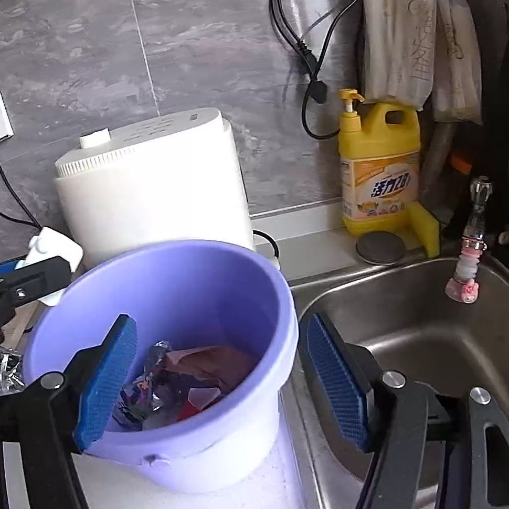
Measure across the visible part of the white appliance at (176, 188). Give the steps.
True span ≈ 18.6 cm
Edge pixels: (63, 211), (241, 175)
Span in pixels = √((241 - 63)² + (211 - 175)²) = 182 px
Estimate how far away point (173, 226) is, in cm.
30.0
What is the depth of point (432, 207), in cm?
50.8
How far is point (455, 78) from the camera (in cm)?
36.5
